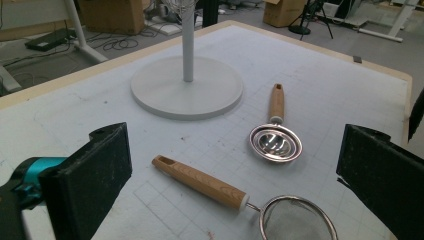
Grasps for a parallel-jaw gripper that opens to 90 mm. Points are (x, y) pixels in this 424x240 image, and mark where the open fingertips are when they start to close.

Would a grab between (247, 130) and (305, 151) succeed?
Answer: Yes

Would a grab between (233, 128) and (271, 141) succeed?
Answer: No

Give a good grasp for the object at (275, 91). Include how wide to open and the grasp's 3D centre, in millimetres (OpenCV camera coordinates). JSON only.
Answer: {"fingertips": [[261, 113], [288, 122]], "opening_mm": 46, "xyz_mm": [102, -2, 355]}

